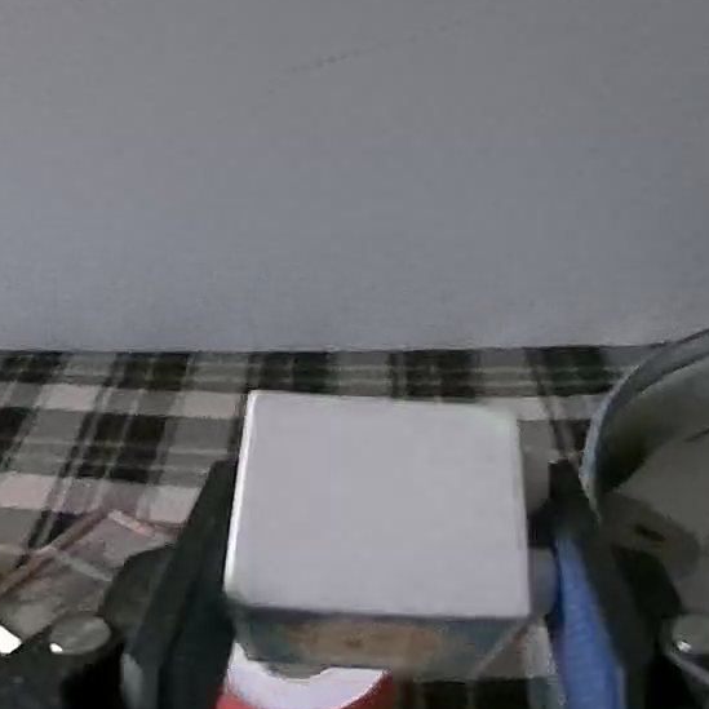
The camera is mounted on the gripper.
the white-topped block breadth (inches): 1.5
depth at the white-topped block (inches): 3.8
